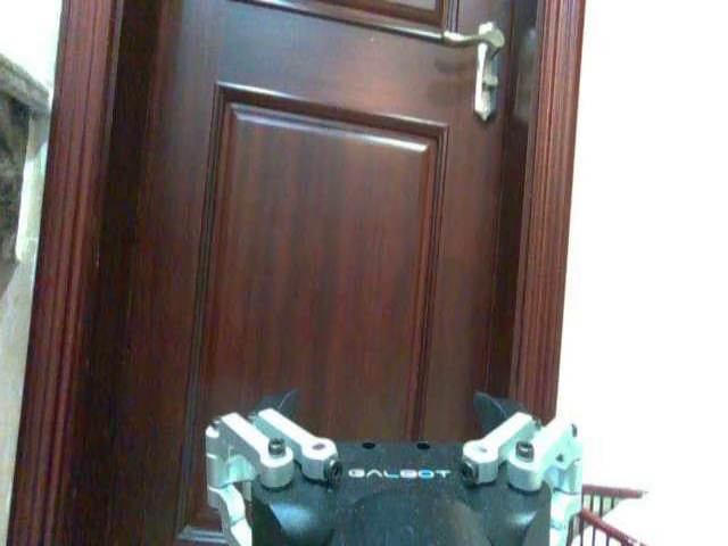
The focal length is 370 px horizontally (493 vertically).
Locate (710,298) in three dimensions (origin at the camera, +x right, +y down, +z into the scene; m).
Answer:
(0.605, 0.029, 0.657)

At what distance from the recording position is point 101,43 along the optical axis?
55.1 centimetres

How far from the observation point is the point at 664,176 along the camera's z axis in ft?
2.155

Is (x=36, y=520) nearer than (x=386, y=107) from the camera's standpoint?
Yes

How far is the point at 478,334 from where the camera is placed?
2.351 feet

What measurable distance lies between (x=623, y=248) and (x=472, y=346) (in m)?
0.291

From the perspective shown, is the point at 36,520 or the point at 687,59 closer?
the point at 36,520

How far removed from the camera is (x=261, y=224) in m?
0.681

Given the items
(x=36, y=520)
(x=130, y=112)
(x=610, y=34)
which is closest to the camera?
(x=36, y=520)

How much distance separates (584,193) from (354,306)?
43.3cm

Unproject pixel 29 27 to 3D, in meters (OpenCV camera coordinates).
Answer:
(-0.504, -0.275, 0.541)

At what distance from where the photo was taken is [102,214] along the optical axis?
0.564 meters

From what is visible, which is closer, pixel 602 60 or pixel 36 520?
pixel 36 520

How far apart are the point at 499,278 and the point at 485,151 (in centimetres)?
19.1

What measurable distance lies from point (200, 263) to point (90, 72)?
0.875ft

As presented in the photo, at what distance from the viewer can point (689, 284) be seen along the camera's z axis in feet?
2.147

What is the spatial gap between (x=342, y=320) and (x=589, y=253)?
1.461ft

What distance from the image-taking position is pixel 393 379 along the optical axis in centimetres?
70.2

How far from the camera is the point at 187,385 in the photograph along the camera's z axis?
0.660 meters

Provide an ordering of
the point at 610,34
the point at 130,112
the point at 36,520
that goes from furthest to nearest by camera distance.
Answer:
1. the point at 610,34
2. the point at 130,112
3. the point at 36,520

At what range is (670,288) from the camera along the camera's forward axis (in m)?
0.651

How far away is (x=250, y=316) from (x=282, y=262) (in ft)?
0.311

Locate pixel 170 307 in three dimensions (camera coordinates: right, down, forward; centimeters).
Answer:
(-36.0, 4.1, 65.7)
